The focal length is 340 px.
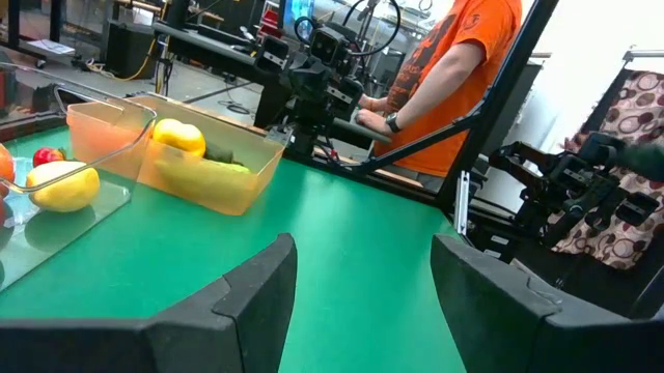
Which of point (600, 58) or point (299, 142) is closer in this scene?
point (299, 142)

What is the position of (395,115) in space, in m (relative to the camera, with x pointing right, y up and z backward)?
(0.185, 0.226, -1.022)

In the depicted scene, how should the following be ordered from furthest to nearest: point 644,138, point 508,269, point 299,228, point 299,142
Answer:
point 644,138, point 299,142, point 299,228, point 508,269

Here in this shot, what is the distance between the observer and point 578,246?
2.620 metres

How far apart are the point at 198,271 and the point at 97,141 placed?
230mm

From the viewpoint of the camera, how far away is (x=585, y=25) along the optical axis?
11.149 ft

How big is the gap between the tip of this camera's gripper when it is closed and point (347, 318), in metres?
0.271

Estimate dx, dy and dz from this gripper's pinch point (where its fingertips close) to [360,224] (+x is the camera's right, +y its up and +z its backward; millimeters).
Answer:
(34, -41, -472)

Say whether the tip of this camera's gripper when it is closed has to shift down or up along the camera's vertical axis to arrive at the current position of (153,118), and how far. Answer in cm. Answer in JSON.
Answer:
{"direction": "up", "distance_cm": 10.7}

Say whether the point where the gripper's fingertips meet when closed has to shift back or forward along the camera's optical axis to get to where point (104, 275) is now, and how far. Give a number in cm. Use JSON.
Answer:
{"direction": "forward", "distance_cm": 18.4}

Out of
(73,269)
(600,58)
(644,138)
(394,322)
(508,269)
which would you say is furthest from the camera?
(600,58)

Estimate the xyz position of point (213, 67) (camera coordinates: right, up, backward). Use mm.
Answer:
(-380, 381, -1042)

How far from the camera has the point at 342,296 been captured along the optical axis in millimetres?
385

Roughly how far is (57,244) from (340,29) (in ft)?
1.773

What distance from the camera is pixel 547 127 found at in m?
3.641

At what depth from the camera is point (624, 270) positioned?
93.21 inches

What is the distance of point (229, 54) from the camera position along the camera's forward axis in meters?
1.005

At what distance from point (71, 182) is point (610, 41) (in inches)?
170.51

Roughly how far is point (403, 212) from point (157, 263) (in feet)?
1.607

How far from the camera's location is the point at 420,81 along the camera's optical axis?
1074 mm

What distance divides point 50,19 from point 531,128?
18.170 feet

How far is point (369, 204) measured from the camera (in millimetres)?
680

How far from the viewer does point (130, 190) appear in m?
0.425

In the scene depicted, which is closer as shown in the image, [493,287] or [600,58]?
[493,287]

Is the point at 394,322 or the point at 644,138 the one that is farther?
the point at 644,138

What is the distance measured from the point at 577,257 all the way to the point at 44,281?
3.266 m

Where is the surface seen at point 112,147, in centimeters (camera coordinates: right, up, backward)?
(-28.0, 5.3, -42.0)
